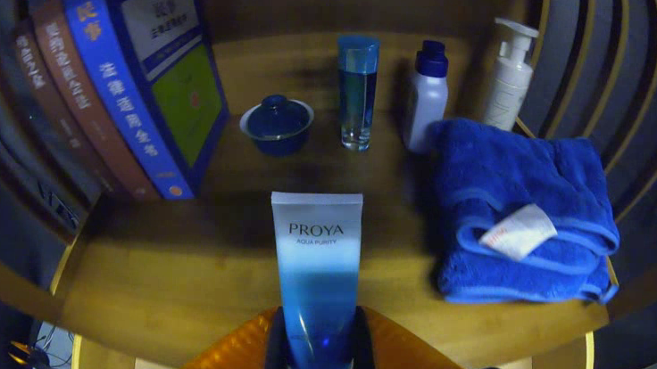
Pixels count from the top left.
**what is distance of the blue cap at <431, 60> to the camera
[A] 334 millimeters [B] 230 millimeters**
[B] 230 millimeters

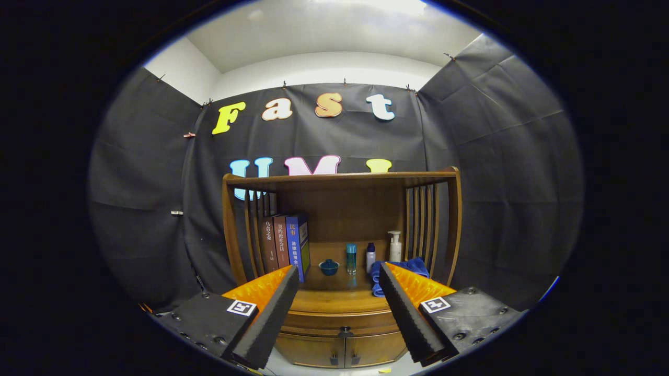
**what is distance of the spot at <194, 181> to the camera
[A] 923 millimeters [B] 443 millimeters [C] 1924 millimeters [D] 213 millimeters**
[A] 923 millimeters

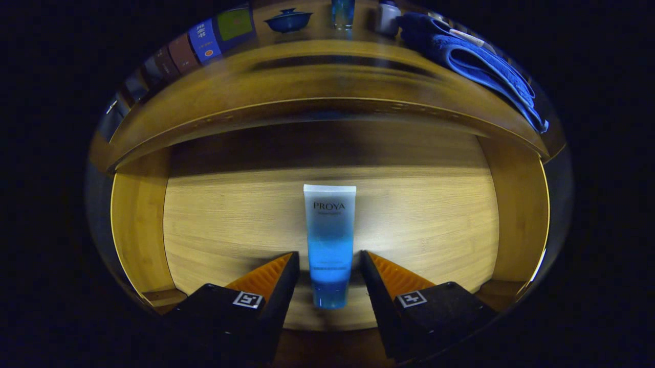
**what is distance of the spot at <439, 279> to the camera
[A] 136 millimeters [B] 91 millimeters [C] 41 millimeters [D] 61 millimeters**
[A] 136 millimeters

